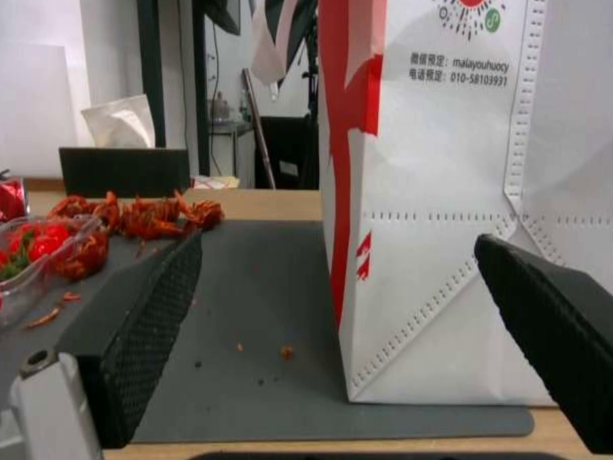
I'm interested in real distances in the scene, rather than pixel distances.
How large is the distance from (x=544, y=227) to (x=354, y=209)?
0.334 ft

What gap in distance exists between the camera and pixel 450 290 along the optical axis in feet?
0.602

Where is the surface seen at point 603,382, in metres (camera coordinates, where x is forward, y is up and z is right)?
(0.071, -0.025, 0.064)

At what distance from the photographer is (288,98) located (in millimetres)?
2575

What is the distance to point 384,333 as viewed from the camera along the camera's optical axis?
0.191 meters

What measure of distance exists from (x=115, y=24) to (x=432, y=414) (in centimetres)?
95.9

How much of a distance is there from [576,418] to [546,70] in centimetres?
13.7

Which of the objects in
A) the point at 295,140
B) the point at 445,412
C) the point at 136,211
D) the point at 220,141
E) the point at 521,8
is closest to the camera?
the point at 521,8

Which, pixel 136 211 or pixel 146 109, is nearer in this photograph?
pixel 136 211

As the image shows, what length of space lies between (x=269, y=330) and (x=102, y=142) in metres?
0.598

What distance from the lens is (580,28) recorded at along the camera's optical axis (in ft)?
0.515

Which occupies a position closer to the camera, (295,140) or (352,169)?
(352,169)

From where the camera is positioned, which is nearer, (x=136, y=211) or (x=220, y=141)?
(x=136, y=211)

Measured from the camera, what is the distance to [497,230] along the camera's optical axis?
17.7cm

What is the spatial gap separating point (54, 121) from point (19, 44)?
0.122 m

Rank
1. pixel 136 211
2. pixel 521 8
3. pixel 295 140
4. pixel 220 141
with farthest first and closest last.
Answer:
pixel 295 140 > pixel 220 141 > pixel 136 211 > pixel 521 8

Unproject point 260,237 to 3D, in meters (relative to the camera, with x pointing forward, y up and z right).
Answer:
(0.501, -0.008, -0.067)

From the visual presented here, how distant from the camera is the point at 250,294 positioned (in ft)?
1.135

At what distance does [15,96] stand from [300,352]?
80.6 cm

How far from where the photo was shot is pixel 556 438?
191 millimetres

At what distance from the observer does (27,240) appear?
0.344 meters

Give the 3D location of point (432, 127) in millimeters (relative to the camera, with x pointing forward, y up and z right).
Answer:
(168, 39, 64)

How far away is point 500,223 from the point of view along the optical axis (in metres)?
0.176
